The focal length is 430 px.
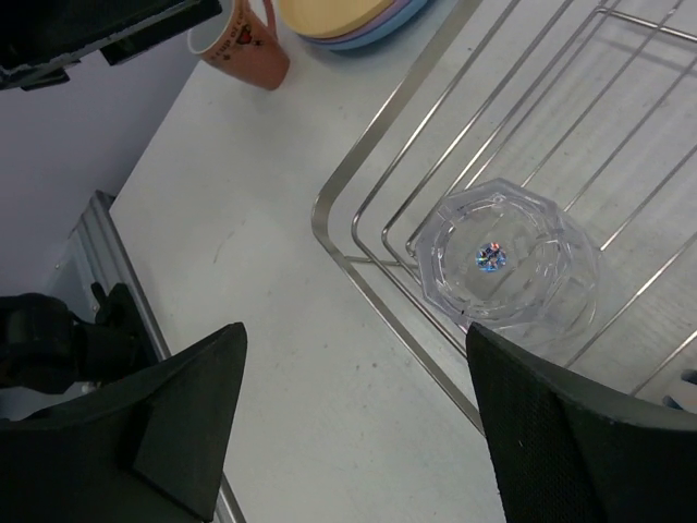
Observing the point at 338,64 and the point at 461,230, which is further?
the point at 338,64

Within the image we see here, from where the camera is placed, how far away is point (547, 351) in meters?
0.261

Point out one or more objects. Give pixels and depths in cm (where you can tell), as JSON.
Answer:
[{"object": "stacked plates", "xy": [349, 20]}, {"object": "small clear glass", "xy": [506, 256]}, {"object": "pink mug", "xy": [248, 49], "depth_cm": 41.2}]

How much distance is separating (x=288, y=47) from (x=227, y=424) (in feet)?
1.483

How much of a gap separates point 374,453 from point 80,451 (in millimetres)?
283

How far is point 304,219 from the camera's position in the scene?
40.3cm

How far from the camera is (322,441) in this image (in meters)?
0.342

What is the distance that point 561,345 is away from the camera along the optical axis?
0.849 ft

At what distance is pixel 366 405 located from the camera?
0.327 meters

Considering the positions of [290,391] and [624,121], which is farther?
[290,391]

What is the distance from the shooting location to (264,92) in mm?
478

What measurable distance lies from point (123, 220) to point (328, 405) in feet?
1.434

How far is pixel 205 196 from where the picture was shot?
501 millimetres

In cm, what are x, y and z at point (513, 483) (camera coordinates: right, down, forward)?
(3.8, 5.2, 10.2)

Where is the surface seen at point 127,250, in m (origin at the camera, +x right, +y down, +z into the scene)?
(-0.311, -0.025, 0.577)

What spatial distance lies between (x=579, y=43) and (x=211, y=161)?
39.3 cm

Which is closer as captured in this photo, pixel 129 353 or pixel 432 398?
pixel 432 398

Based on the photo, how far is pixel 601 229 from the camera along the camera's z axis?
0.260 m
